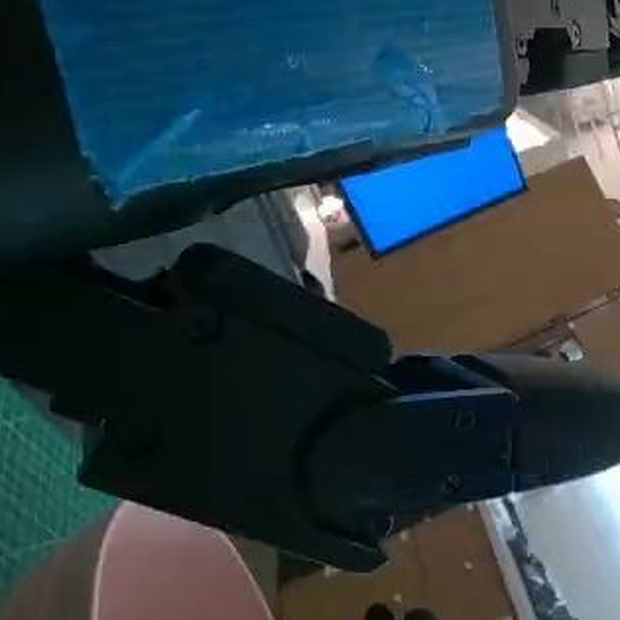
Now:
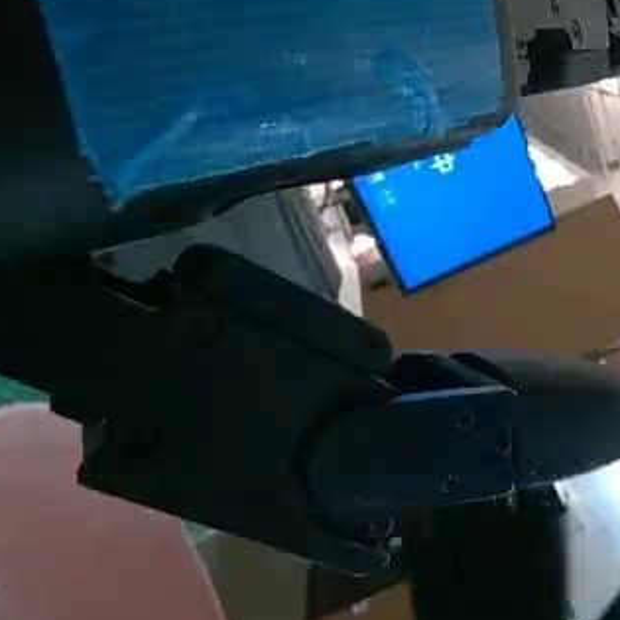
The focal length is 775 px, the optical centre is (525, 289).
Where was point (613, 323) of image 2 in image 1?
[583, 287]
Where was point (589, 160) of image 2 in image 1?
[560, 121]
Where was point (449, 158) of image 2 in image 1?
hidden
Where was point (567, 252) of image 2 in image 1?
[538, 214]
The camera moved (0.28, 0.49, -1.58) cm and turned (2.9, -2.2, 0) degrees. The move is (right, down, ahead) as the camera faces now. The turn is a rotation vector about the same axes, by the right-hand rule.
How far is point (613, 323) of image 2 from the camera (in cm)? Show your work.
Same point in image 1: (583, 287)
Lens distortion: small
Corrected for the turn = (583, 287) rotated by (-2.9, 2.2, 0) degrees = (613, 326)
Disparity in y = 326 - 323 = 3 px, too small to triangulate
Estimated depth ≈ 367.6 cm
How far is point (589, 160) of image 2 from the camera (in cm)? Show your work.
Same point in image 1: (560, 121)
Lens distortion: small
Corrected for the turn = (560, 121) rotated by (-2.9, 2.2, 0) degrees = (589, 161)
Disparity in y = 161 - 160 = 1 px, too small to triangulate
Estimated depth ≈ 556.9 cm
